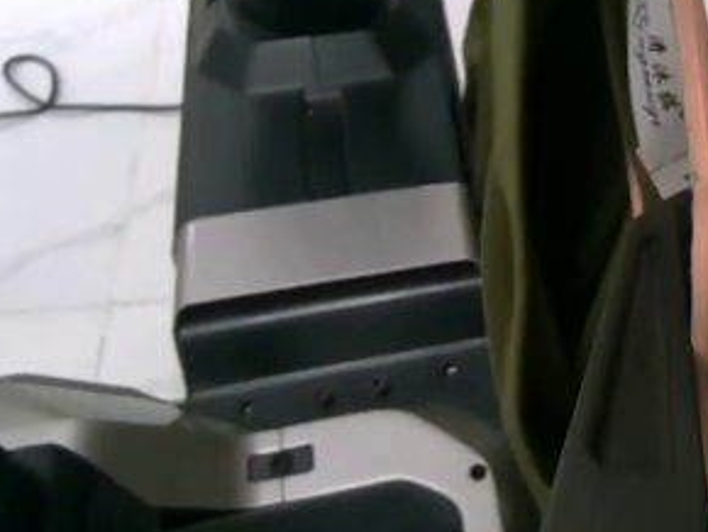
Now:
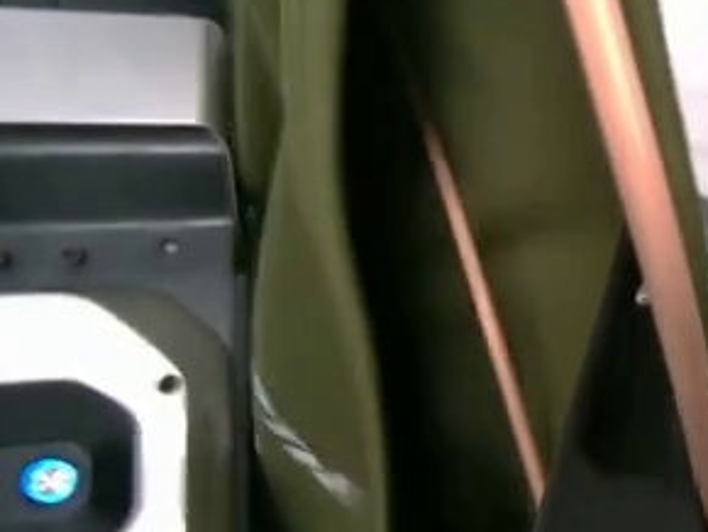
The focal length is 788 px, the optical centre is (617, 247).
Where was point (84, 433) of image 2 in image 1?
[416, 529]
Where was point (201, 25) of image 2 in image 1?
[455, 187]
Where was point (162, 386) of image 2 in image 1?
[473, 474]
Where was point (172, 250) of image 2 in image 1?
[453, 371]
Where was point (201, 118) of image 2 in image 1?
[466, 254]
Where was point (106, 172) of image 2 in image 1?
[399, 312]
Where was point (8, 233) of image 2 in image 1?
[328, 376]
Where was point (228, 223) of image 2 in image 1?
[495, 342]
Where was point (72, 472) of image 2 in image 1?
out of view
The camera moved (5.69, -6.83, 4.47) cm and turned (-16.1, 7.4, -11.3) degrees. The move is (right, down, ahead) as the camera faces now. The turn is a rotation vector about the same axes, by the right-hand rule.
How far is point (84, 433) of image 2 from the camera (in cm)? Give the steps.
In image 1: (416, 529)
Lens distortion: too large to triangulate
Estimated depth ≈ 29.2 cm
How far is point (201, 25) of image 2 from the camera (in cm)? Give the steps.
In image 1: (455, 187)
Lens distortion: small
With the camera's turn undone = (455, 187) rotated by (16.1, -7.4, 11.3) degrees = (370, -98)
Disparity in x = 370 - 201 = 169 px
Pixels from centre = 370 - 617 = -247 px
Depth = (focal length × move right - pixels from centre × move ahead) / disparity = (788 × 5.69 - (-247) × 4.47) / 169 = (4483.72 - (-1104.09)) / 169 = 5587.81 / 169 = 33.1 cm
